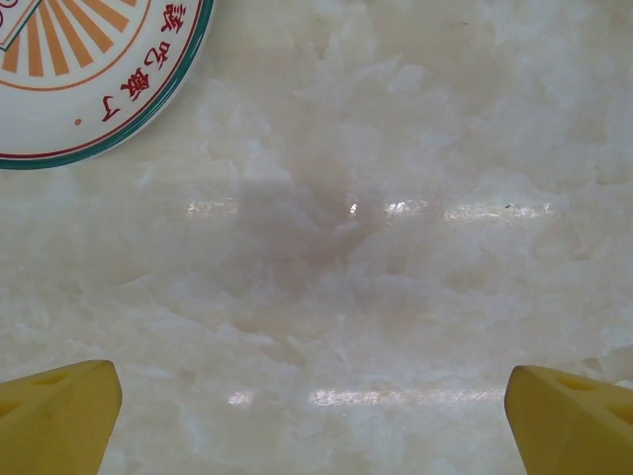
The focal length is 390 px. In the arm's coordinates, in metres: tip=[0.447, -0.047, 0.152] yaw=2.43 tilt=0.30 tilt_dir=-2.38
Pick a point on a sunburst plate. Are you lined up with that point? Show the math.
Sunburst plate: pixel (88, 79)
Where the gripper would land: (306, 262)
Error right in the image ~ -0.113 m
Error up in the image ~ 0.099 m
Image right, in the arm's axes = (cos(yaw), sin(yaw)) = (cos(2.43), sin(2.43)) = (-0.757, 0.653)
Image up, in the arm's axes = (-sin(yaw), cos(yaw)) = (-0.653, -0.757)
Move = error right * image right + error up * image up = -0.113 * (-0.757, 0.653) + 0.099 * (-0.653, -0.757) = (0.021, -0.149) m
New position = tip + move = (0.447, -0.047) + (0.021, -0.149) = (0.468, -0.196) m
Length of the move = sqrt(0.021**2 + (-0.149)**2) = 0.150 m
Lined up (within 0.02 m)? 0.150 >= 0.02, so no
